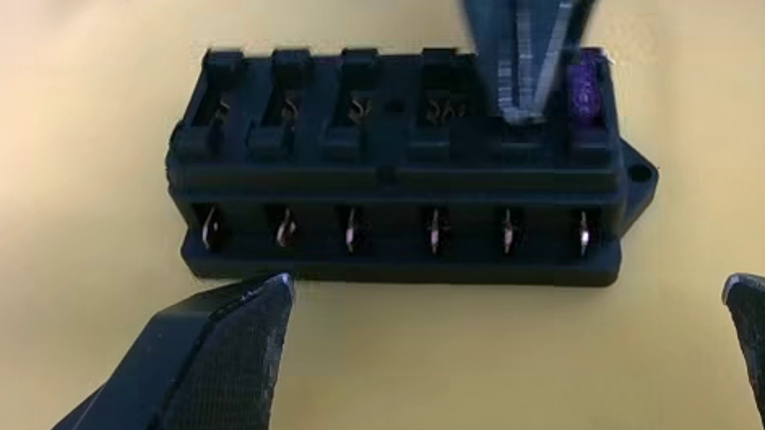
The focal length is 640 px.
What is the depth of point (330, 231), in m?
0.133
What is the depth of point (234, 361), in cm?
7.9
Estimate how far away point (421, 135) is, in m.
0.119
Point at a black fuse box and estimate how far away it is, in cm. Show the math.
Location: (358, 164)
Edge pixels: (166, 163), (655, 168)
Size in the image = √((655 − 166)² + (168 − 163)²) = 489 px
Real size ≈ 10.2 cm
Depth = focal length × real size ÷ size in the image = 640 × 10.2 ÷ 489 = 13.3 cm
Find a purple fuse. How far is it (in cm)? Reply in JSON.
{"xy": [582, 77], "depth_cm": 12.4}
